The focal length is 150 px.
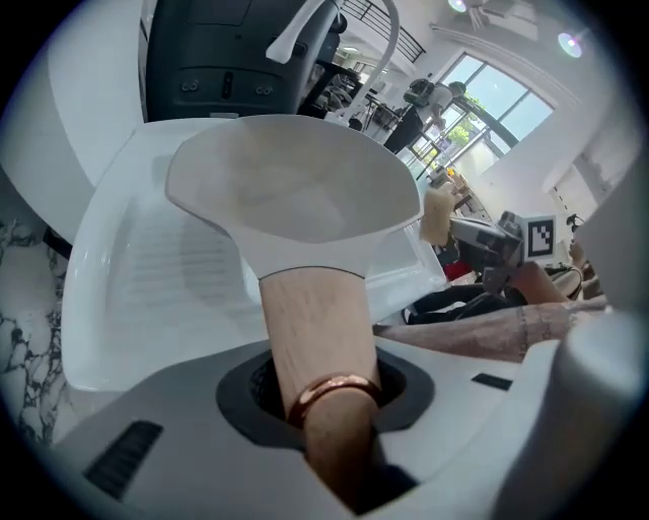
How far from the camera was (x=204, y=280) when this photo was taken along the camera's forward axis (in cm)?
16.0

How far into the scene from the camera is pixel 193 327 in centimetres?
12.4

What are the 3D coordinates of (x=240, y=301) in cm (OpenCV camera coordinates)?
(-10.0, 5.1, 16.6)

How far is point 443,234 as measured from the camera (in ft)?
0.657

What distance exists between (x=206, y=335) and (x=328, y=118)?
421mm

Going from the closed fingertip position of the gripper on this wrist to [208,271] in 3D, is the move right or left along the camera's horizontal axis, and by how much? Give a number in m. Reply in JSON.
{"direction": "left", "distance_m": 0.158}

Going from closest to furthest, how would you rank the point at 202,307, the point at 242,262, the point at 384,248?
the point at 202,307 < the point at 242,262 < the point at 384,248

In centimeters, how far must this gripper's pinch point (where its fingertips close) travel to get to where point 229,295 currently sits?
13.4

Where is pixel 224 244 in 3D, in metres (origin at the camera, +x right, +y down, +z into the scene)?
(-0.148, -0.021, 0.202)

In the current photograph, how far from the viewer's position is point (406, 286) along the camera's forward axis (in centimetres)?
30.1

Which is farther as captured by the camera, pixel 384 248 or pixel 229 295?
pixel 384 248

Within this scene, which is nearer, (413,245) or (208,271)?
(208,271)

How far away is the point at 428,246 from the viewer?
0.405 meters

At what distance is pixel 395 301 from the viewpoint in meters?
0.273

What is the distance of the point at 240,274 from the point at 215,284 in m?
0.035

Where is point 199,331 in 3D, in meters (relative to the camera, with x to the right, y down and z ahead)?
(-0.131, 0.076, 0.124)

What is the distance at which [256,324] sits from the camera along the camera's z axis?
0.155 meters

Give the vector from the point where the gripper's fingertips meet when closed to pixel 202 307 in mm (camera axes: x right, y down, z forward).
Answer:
(-146, 1, 32)

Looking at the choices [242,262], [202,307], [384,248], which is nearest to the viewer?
[202,307]

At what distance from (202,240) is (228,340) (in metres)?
0.151

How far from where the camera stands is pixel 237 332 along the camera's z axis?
0.464 ft

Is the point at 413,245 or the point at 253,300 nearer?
the point at 253,300

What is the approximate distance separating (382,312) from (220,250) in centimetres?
27.7

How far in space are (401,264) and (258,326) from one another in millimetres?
306

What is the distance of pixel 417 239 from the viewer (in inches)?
15.67

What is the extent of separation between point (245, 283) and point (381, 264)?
247 mm
